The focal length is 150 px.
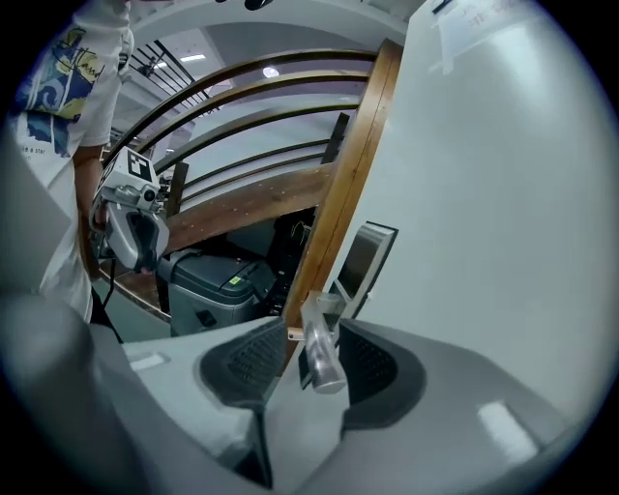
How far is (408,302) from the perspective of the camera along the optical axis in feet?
0.347

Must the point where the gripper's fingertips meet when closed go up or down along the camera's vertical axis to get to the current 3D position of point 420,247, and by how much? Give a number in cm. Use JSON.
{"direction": "up", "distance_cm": 5.1}

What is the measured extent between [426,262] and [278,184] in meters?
0.669

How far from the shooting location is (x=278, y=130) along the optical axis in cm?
176.1

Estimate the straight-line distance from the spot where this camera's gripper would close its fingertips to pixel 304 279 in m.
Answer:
0.537

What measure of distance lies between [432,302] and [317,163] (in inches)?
83.70

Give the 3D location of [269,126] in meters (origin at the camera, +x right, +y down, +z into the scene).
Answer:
(-0.595, -1.743, 1.732)

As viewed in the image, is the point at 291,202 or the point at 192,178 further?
the point at 192,178

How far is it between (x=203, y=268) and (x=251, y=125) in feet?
2.300

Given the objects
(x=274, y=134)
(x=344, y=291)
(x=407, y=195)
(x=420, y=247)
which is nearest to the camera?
(x=420, y=247)

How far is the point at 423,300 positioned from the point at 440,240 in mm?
49

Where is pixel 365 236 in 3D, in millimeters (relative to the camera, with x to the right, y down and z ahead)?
(74, -13, 190)

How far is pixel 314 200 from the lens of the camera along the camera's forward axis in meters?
0.686

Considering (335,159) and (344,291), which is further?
(335,159)

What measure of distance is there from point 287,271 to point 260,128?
81.39 inches

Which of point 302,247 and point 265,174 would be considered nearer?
point 302,247

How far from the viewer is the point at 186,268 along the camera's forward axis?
58.2 cm

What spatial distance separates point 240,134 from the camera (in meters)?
1.724

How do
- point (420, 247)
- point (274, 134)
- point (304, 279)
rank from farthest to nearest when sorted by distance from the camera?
point (274, 134) → point (304, 279) → point (420, 247)

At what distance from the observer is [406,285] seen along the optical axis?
0.114 m

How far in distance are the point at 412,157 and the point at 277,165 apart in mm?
2009

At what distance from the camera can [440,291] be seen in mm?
82

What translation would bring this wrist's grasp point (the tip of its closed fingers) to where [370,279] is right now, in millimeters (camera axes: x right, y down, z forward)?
(79, -13, 58)

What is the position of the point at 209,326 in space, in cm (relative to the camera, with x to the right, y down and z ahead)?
(-50.5, 40.1, 59.3)

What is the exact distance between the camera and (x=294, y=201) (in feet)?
2.219

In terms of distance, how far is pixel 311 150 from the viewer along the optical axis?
1.814m

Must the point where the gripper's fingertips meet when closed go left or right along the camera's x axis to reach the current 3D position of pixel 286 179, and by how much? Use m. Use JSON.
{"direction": "left", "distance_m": 0.103}
